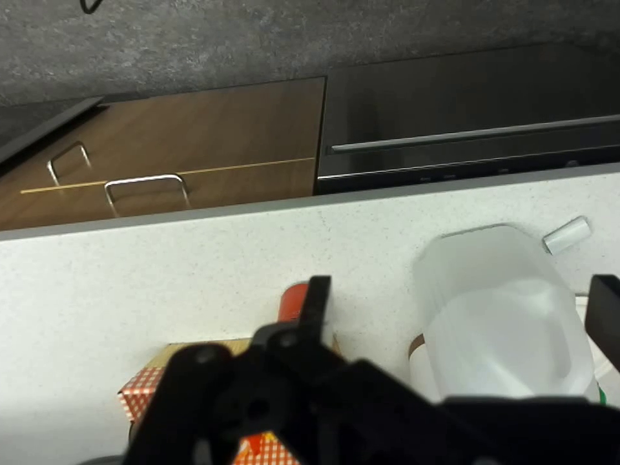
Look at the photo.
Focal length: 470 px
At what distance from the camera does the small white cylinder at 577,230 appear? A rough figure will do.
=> 58cm
